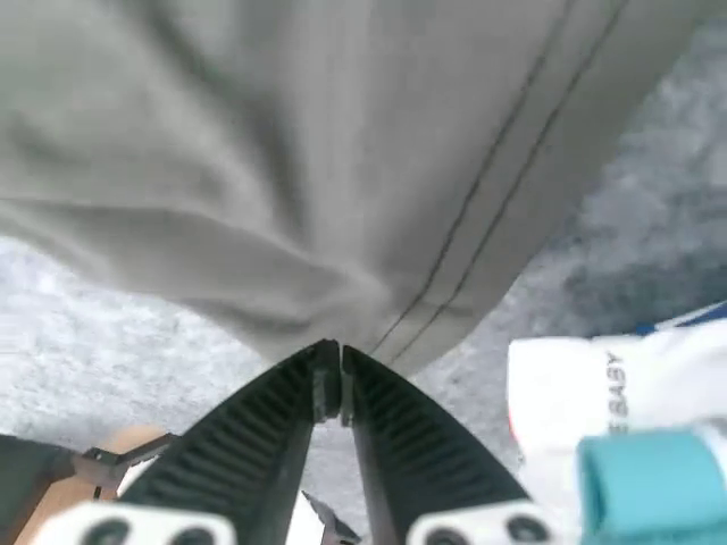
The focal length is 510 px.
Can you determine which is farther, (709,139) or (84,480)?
(84,480)

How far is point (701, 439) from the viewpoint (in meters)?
0.089

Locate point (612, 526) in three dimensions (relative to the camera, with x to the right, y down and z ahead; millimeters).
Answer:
(40, 43, 87)

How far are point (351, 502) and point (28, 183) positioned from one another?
0.669ft

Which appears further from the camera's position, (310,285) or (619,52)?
(310,285)

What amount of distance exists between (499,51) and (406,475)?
0.084m

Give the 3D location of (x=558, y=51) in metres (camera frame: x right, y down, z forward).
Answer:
(0.036, -0.044, 0.102)

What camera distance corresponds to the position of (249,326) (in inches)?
6.37

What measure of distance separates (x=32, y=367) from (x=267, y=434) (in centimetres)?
18.2

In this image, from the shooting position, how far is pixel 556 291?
143mm

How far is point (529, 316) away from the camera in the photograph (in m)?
0.152

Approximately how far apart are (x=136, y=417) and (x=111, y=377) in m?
0.031

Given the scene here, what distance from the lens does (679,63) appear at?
3.88 inches

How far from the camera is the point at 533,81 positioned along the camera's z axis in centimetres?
10.7

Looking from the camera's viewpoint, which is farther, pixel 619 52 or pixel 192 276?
pixel 192 276

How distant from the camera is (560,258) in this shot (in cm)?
13.5

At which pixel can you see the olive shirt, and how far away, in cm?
(284, 169), 12.9 cm

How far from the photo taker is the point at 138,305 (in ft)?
0.596
